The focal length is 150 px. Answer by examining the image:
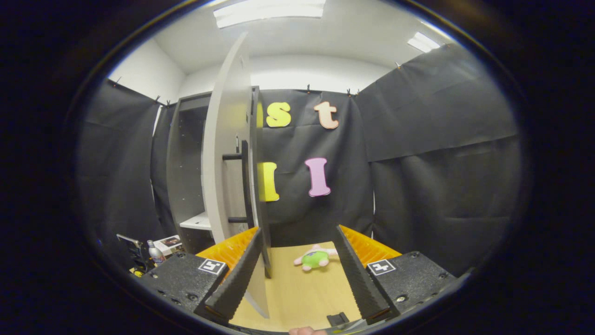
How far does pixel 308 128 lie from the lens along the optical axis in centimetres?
101.4

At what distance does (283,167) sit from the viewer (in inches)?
39.34

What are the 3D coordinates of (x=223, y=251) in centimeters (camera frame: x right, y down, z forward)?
(-5.8, 7.0, 8.8)

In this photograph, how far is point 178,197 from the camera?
471 mm

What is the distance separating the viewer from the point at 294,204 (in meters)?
0.974

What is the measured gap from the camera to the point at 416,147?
0.593 meters

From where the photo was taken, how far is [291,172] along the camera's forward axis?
995 mm

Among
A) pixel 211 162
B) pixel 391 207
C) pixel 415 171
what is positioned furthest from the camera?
pixel 391 207

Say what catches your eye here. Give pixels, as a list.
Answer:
- bottle (153,252)

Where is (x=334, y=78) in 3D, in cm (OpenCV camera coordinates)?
(32.7, -95.1, 108.0)

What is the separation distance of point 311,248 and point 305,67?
66.90 inches

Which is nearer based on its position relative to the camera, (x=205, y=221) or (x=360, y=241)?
(x=360, y=241)

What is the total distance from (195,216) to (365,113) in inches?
50.77

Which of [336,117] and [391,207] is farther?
[336,117]

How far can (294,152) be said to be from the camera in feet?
3.316

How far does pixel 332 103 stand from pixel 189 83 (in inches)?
72.73

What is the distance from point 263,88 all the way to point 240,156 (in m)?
1.172

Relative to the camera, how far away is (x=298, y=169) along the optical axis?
0.998m
